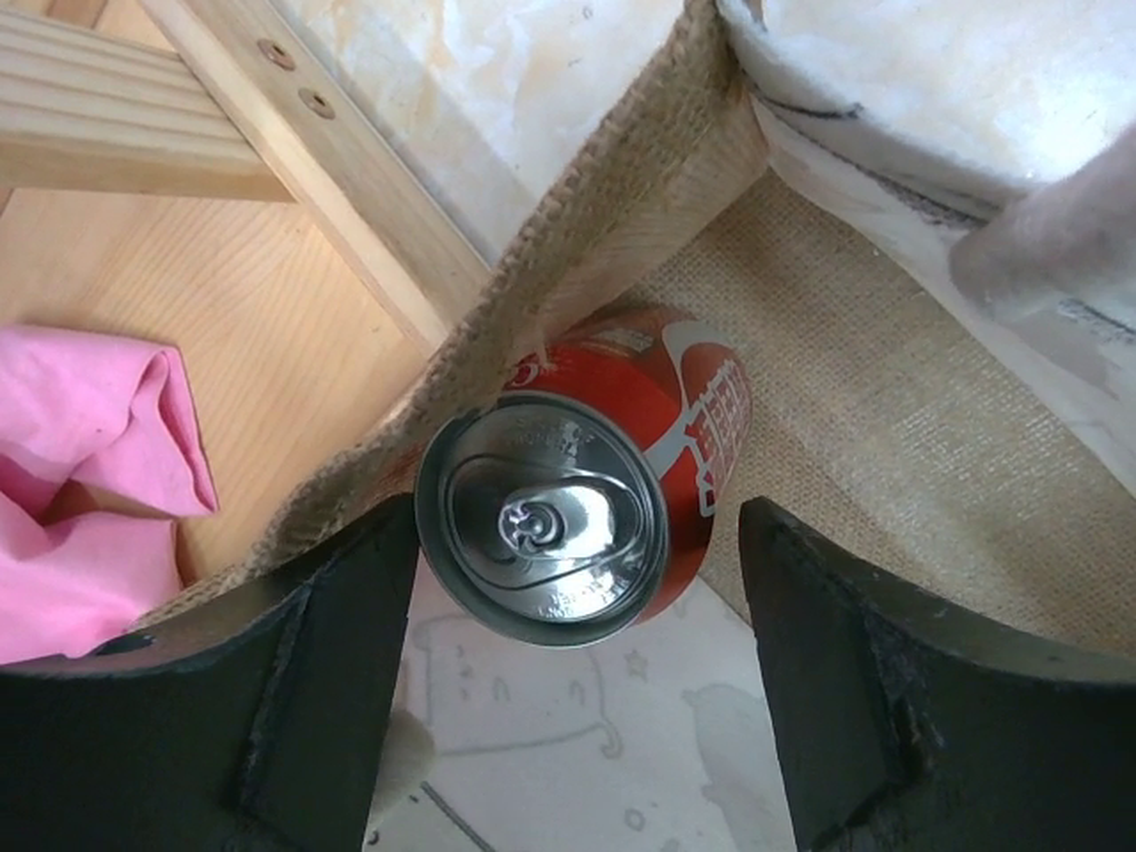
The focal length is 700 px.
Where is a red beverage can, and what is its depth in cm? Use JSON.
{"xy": [565, 501], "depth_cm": 13.7}
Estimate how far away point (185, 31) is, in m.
0.21
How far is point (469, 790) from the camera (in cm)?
30.8
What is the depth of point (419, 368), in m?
0.26
